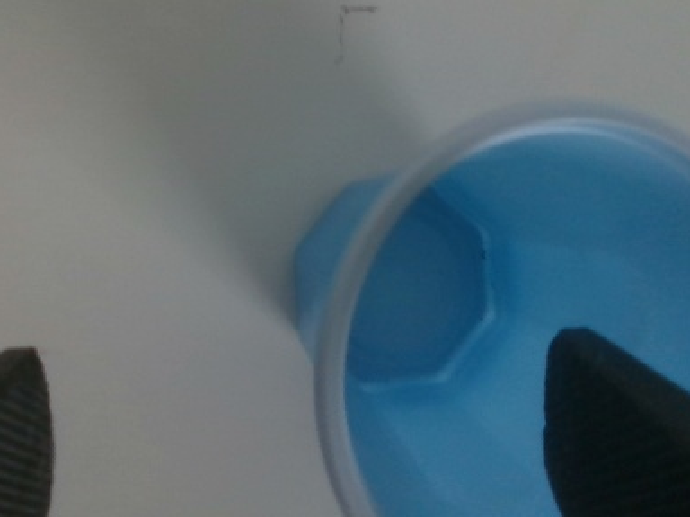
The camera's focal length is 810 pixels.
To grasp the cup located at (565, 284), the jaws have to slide right.
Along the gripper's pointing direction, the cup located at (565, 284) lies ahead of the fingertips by 49 millimeters.
